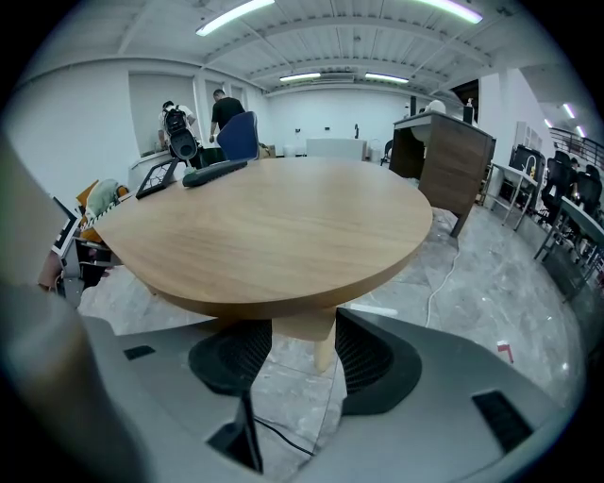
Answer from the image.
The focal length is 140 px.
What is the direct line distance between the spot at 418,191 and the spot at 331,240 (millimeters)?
Approx. 162 mm.
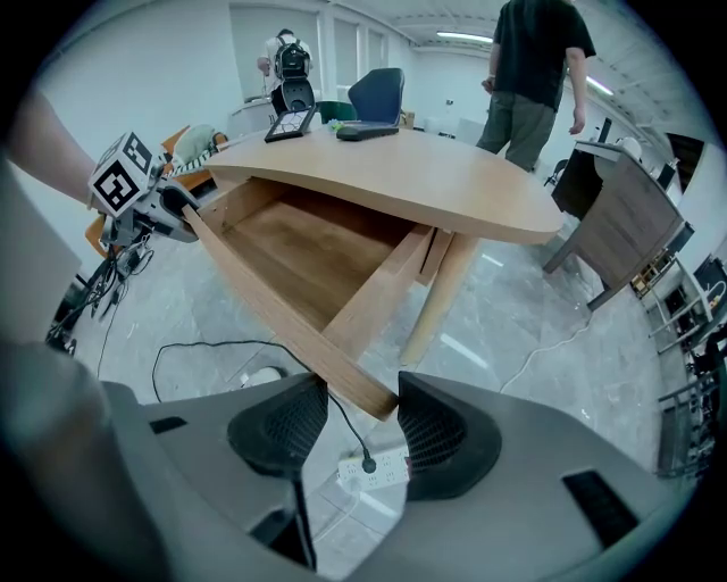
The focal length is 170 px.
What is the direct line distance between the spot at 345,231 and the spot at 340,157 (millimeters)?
Approx. 96 mm.
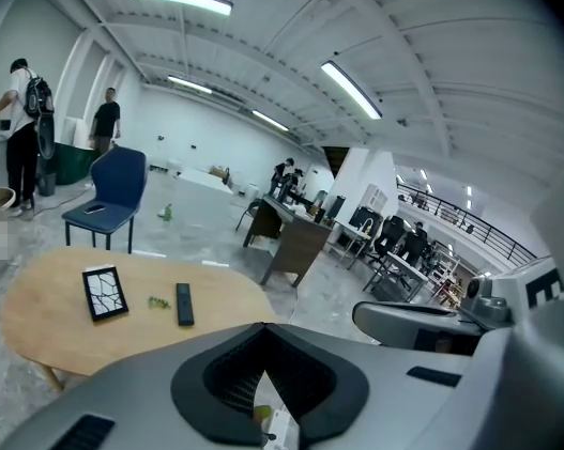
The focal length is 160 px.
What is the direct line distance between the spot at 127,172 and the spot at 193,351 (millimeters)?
Approx. 1291 mm.
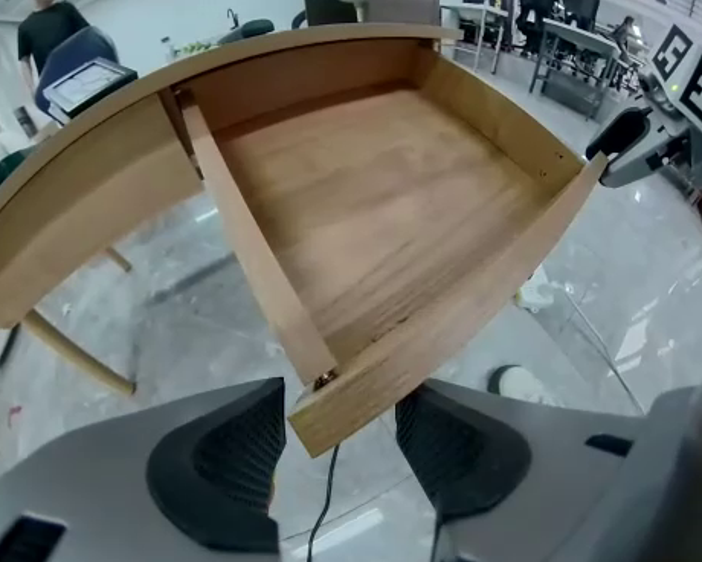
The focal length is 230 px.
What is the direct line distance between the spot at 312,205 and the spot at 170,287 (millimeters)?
Approx. 571 mm.
